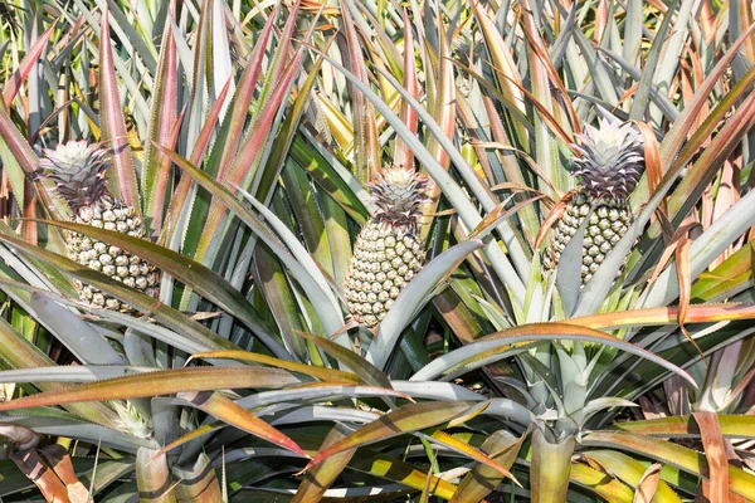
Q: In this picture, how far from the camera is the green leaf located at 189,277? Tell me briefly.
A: 1.60 m, roughly.
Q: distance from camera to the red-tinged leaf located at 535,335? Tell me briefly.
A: The camera is 1.46 m from the red-tinged leaf located at 535,335.
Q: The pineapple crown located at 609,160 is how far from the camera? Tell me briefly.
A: Estimated at 1.58 m.
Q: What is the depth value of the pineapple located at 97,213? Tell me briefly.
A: Its depth is about 1.63 m.
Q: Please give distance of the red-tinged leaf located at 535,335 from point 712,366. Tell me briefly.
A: Somewhere around 0.47 m.
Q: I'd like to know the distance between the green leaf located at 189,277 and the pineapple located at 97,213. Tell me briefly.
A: Straight line: 0.17 m.
